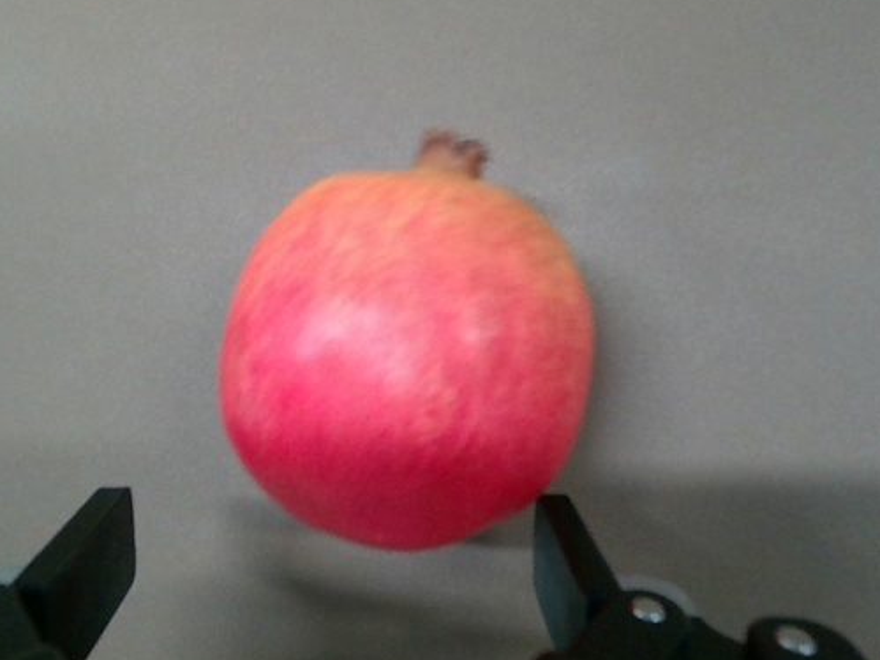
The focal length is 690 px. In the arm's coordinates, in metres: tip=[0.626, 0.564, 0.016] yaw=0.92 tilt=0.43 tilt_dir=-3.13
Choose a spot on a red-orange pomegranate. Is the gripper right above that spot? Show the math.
Red-orange pomegranate: pixel (406, 364)
Where the gripper would land: (340, 507)
Error right in the picture ≈ 0.029 m
Error up in the picture ≈ 0.031 m
Picture right, in the arm's axes = (cos(yaw), sin(yaw)) = (cos(0.92), sin(0.92)) = (0.606, 0.796)
Picture up, in the arm's axes = (-sin(yaw), cos(yaw)) = (-0.796, 0.606)
Move = error right × picture right + error up × picture up = 0.029 × (0.606, 0.796) + 0.031 × (-0.796, 0.606) = (-0.007, 0.042) m
Target = tip + move = (0.626, 0.564) + (-0.007, 0.042) = (0.619, 0.606) m
Distance to move = √((-0.007)² + 0.042²) = 0.043 m
Lined up (within 0.02 m)? 0.043 ≥ 0.02, so no
